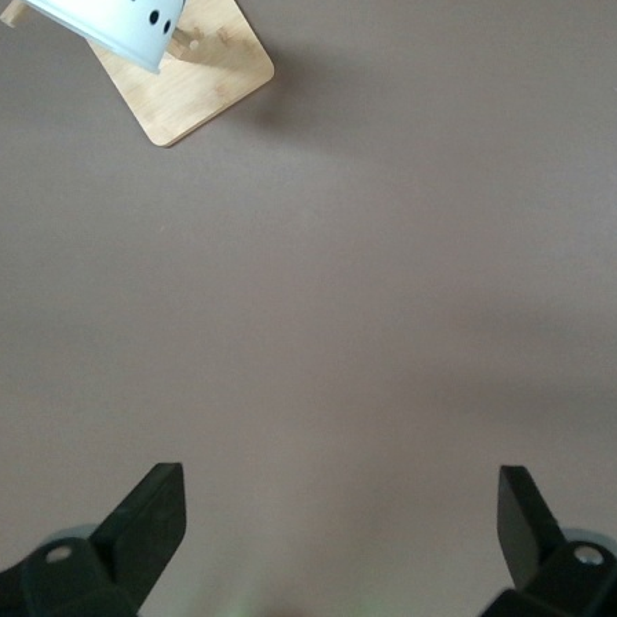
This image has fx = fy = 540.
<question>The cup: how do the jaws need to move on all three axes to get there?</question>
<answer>The move is 5.6 inches left, 8.8 inches up and 6.9 inches forward.</answer>
